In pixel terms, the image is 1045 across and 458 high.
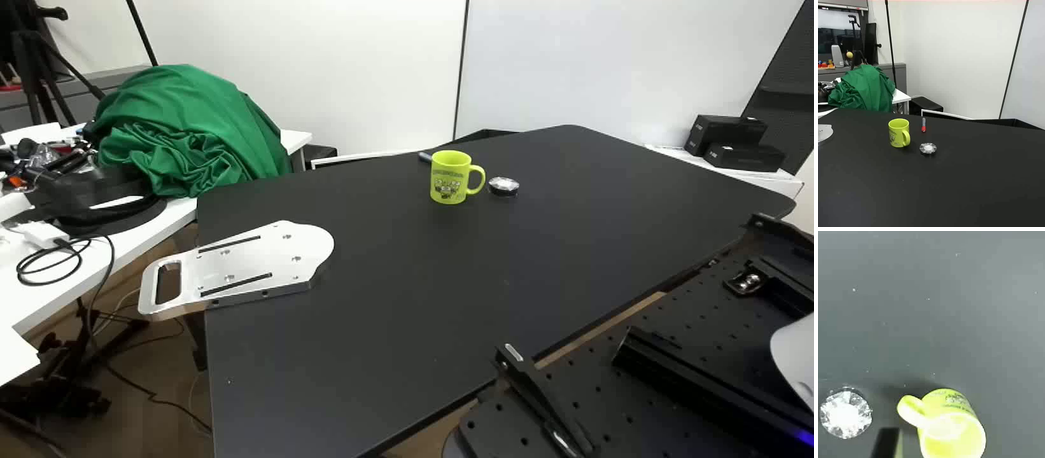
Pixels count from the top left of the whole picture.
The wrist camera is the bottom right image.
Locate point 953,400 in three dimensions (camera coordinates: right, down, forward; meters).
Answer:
(0.031, 0.077, 0.642)

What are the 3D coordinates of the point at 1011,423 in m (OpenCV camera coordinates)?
(0.124, 0.122, 0.721)

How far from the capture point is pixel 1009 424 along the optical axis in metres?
0.721

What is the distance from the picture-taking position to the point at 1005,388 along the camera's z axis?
70.3 cm

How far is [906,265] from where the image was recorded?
63.7 cm

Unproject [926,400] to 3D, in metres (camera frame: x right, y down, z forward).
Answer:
(-0.007, 0.080, 0.660)

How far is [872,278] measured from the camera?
2.086ft

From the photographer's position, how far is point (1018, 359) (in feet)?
2.279

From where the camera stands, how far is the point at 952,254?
642 mm

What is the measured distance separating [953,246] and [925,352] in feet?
0.493

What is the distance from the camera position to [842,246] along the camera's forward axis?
2.036ft

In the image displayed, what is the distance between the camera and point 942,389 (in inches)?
26.97

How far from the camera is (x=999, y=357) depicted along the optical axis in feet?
2.261
